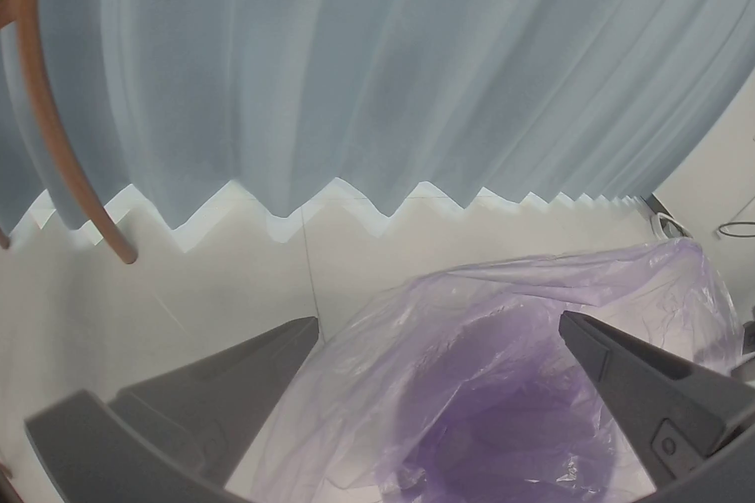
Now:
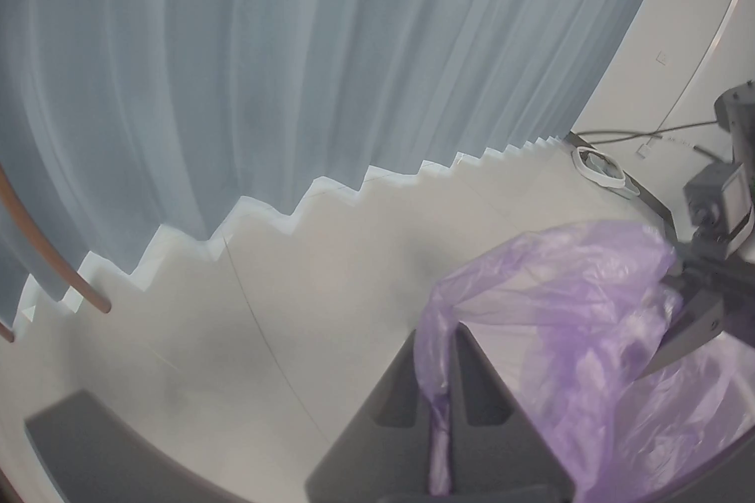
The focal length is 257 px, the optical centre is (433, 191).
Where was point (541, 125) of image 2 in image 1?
[635, 182]
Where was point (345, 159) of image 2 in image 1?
[463, 170]
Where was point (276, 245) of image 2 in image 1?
[364, 245]
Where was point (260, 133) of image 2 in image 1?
[394, 110]
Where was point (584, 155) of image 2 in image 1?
[663, 222]
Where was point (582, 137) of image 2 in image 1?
[662, 205]
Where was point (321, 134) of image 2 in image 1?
[450, 133]
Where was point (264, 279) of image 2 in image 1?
[342, 284]
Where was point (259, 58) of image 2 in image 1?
[432, 17]
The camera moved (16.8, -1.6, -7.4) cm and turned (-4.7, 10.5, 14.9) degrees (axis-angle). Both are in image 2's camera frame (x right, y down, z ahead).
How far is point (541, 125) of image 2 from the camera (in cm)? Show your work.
In image 1: (635, 182)
Lens distortion: too large to triangulate
Estimated depth ≈ 134.7 cm
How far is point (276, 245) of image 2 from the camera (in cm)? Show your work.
In image 1: (364, 245)
Lens distortion: too large to triangulate
Estimated depth ≈ 52.0 cm
